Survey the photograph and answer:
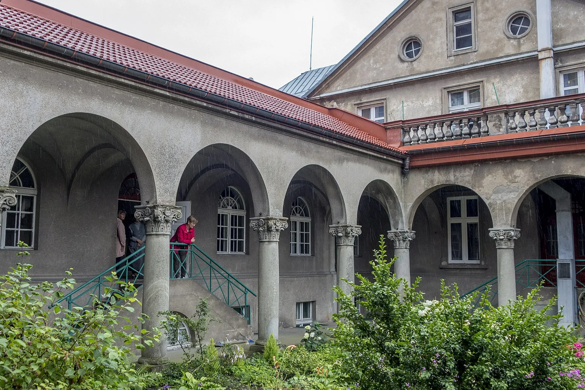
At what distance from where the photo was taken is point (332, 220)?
14.0m

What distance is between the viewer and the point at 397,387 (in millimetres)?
4587

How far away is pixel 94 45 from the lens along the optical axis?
9.76 meters

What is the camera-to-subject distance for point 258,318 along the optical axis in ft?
40.2

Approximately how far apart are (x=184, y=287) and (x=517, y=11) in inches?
571

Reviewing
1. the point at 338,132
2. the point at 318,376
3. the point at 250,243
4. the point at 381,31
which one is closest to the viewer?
the point at 318,376

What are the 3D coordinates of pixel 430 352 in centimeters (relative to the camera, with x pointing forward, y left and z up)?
(461, -105, -121)

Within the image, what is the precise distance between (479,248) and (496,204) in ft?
14.0

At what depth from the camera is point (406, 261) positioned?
16077 mm

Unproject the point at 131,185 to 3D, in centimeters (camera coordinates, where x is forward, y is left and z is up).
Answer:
(1378, 379, 22)

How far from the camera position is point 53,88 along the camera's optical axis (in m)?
8.02

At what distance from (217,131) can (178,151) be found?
108cm

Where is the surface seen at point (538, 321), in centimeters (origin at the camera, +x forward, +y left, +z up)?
(477, -193, -99)

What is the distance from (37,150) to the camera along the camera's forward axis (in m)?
11.7

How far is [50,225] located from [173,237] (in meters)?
2.69

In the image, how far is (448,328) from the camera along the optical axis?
15.6 ft

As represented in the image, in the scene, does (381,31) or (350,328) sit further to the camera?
(381,31)

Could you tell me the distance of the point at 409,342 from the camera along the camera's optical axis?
15.4ft

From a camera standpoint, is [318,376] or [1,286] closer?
[1,286]

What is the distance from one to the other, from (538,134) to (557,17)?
649 cm

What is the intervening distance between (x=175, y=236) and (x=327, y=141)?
4.00m

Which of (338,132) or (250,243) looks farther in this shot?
(250,243)

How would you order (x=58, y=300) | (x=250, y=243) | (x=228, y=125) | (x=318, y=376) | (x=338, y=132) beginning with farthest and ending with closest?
(x=250, y=243)
(x=338, y=132)
(x=228, y=125)
(x=318, y=376)
(x=58, y=300)
